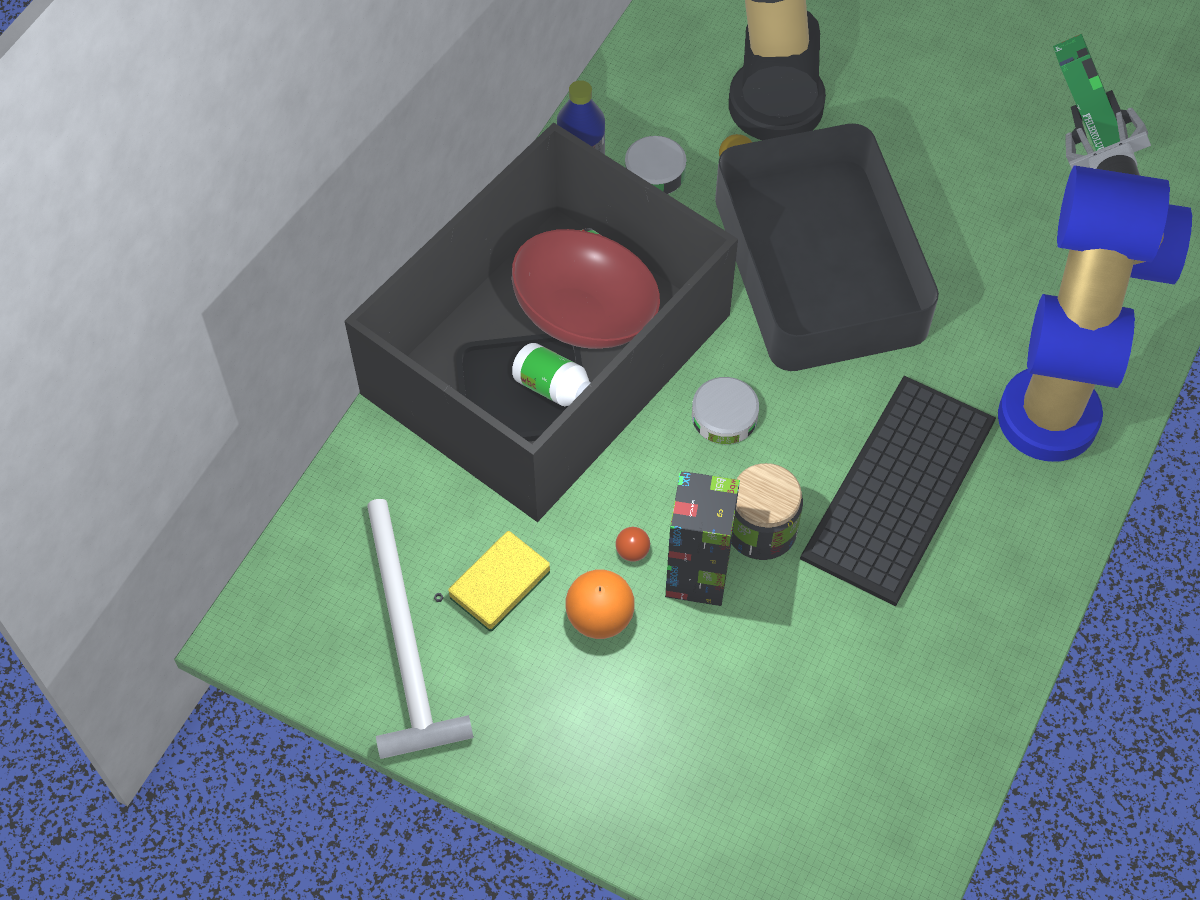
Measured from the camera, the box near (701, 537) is 2.06m away.
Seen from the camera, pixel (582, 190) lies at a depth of 2.42m.
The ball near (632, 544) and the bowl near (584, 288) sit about 0.36m from each other.
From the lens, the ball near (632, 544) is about 2.21m away.
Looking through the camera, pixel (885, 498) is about 2.27m away.
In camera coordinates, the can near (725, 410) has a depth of 2.31m.
